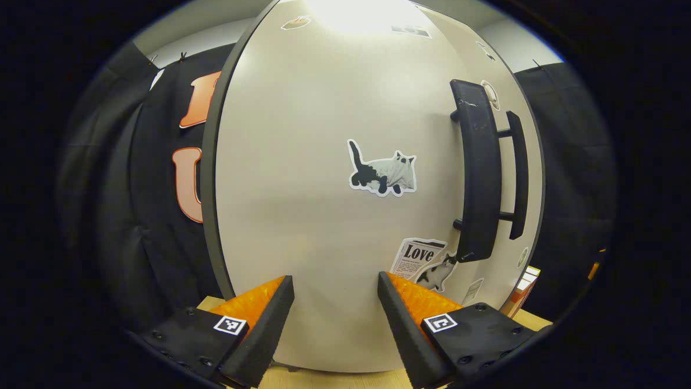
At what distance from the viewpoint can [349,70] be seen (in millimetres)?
133

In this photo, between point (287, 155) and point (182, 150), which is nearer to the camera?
point (287, 155)

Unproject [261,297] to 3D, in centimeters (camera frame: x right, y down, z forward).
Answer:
(-5.5, 8.0, 10.0)

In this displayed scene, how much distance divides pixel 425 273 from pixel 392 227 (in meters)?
0.07

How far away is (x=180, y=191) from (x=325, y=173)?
28.78 inches

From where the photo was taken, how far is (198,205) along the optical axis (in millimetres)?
546

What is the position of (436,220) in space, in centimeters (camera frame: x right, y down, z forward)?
(8.2, 2.7, 15.4)

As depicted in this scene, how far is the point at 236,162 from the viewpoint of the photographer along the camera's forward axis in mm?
131

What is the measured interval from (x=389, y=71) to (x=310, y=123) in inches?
3.84

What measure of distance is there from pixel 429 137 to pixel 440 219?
8.3cm

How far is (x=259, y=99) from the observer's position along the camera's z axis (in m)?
0.13

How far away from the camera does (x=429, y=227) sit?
154 millimetres

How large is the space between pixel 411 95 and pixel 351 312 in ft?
0.80

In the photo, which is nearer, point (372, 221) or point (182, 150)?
point (372, 221)

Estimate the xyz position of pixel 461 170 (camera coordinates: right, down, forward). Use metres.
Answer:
(0.110, -0.025, 0.151)

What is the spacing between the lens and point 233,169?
131 mm

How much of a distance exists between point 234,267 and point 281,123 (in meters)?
0.15

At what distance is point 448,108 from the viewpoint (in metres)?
0.14

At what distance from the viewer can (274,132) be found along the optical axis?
133 mm

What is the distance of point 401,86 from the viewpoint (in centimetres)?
13.9

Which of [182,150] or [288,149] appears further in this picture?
[182,150]
